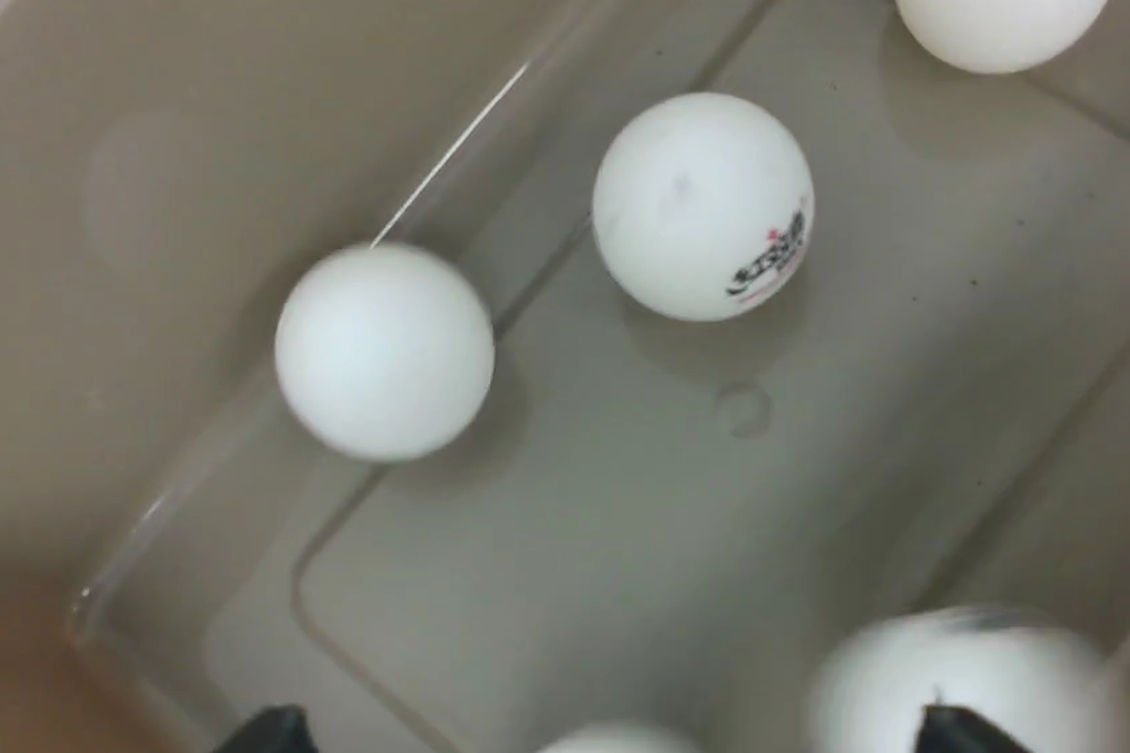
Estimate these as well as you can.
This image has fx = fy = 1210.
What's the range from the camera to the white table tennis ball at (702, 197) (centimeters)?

20.9 cm

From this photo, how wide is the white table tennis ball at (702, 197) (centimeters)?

3.9 cm

